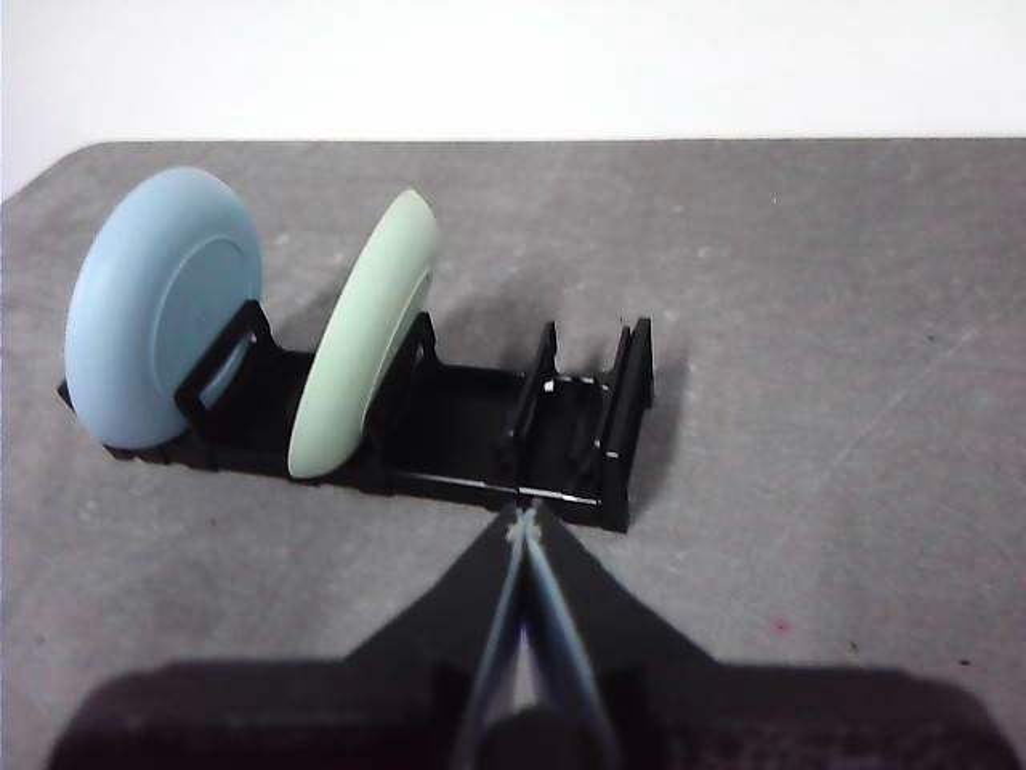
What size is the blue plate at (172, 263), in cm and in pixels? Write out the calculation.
True span ~ 17.8 cm
Opposite edges: (87, 427), (223, 185)
Span in pixels = sqrt((223 - 87)**2 + (427 - 185)**2) = 278 px
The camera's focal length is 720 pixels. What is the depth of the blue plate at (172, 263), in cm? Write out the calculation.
Depth = focal length * true span / span in pixels = 720 * 17.8 / 278 = 46.1 cm
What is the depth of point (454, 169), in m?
0.803
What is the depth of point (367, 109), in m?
0.856
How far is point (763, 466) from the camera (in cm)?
47.6
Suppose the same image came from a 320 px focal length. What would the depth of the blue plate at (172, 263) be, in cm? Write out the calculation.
Depth = focal length * true span / span in pixels = 320 * 17.8 / 278 = 20.5 cm
